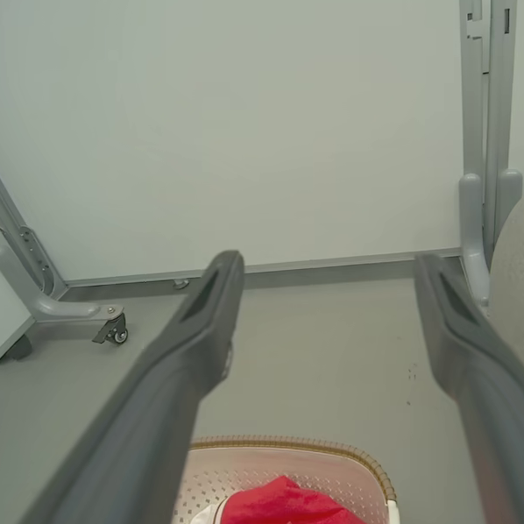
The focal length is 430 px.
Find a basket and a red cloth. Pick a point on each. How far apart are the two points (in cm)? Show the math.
Basket: pixel (232, 463), depth ~ 50.3 cm
Red cloth: pixel (279, 513), depth ~ 47.4 cm
Offset in the image plane ~ 7.1 cm
Depth offset = 50.3 - 47.4 = 2.9 cm
Total distance = sqrt(offset in the image plane**2 + depth offset**2) = sqrt(7.1**2 + 2.9**2) = 7.7 cm
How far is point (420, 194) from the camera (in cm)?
80.7
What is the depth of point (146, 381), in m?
0.074
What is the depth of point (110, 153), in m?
0.846
